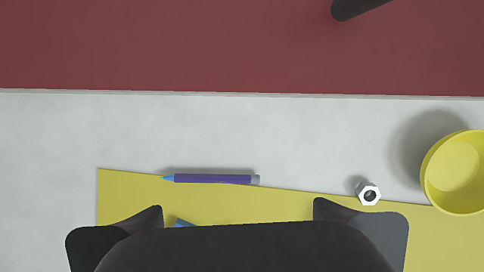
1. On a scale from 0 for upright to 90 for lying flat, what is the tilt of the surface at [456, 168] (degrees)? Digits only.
90
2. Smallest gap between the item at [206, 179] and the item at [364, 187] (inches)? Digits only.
3.7
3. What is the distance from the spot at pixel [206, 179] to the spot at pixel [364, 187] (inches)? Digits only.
5.8
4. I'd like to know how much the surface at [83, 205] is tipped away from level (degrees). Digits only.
0
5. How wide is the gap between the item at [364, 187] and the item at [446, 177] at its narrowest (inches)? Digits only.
1.4
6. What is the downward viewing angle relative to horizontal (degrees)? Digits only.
77
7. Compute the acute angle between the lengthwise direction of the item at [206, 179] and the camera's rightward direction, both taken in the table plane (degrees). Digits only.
2
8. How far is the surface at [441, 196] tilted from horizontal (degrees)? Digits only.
42
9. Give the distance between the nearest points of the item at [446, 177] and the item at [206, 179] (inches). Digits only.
5.7
